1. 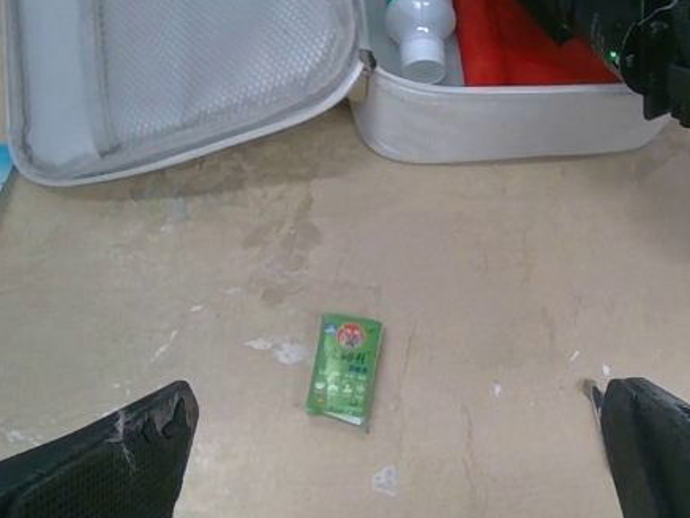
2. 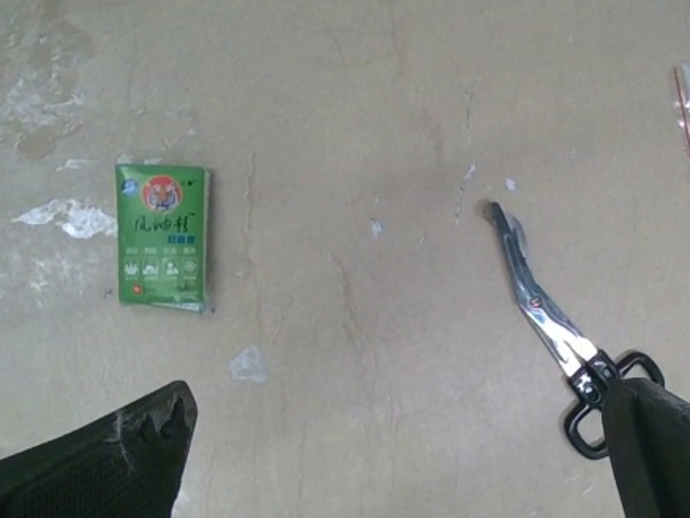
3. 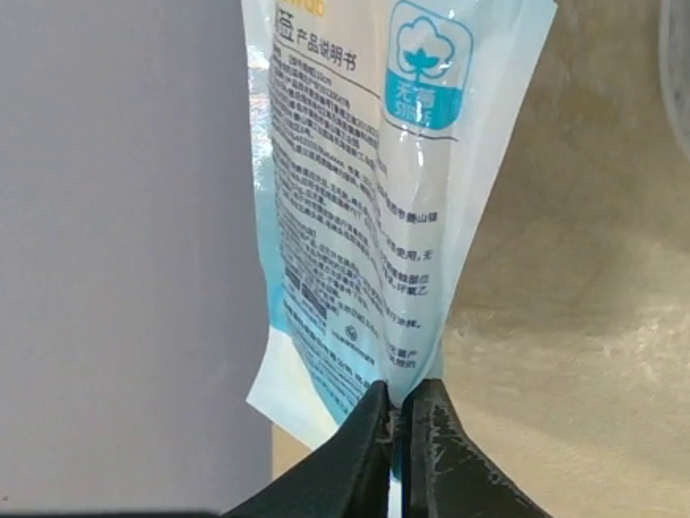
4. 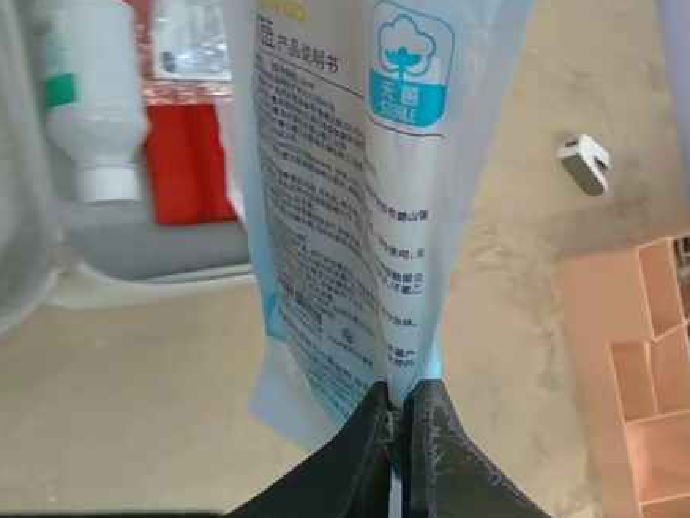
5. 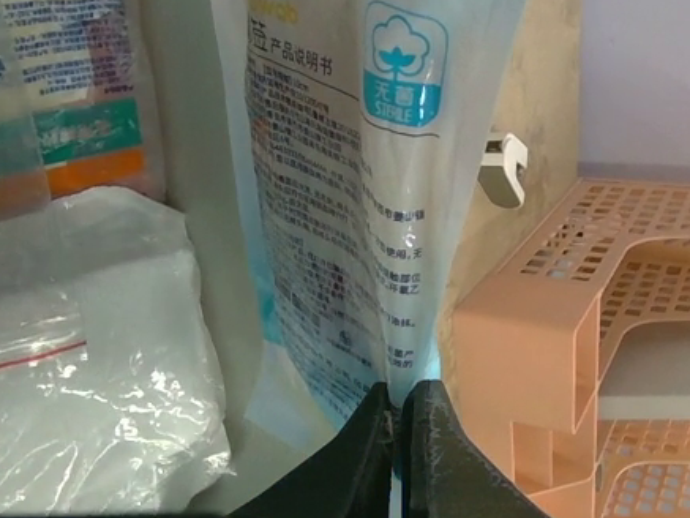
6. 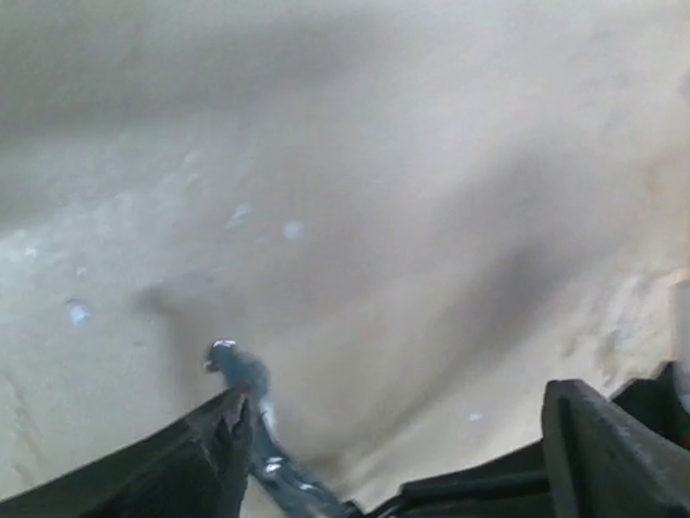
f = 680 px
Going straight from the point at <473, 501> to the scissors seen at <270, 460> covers 8 centimeters.
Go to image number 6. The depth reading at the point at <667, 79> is 35 centimeters.
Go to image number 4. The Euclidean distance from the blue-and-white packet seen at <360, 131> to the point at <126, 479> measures 31 centimeters.
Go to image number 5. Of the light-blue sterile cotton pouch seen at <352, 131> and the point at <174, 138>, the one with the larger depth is the point at <174, 138>.
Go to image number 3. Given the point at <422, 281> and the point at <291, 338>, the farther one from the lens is the point at <291, 338>.
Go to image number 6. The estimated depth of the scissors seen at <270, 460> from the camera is 25 centimeters.
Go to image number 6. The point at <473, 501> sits 25 centimeters from the camera.
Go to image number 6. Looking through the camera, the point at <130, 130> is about 20 centimeters away.
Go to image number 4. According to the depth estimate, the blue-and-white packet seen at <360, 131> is 12 centimeters from the camera.
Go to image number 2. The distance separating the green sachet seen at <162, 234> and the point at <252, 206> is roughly 4 centimeters.
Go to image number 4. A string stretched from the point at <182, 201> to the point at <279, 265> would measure 24 centimeters.
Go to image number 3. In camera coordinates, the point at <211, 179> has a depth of 27 centimeters.
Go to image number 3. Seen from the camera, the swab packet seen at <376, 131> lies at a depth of 12 centimeters.
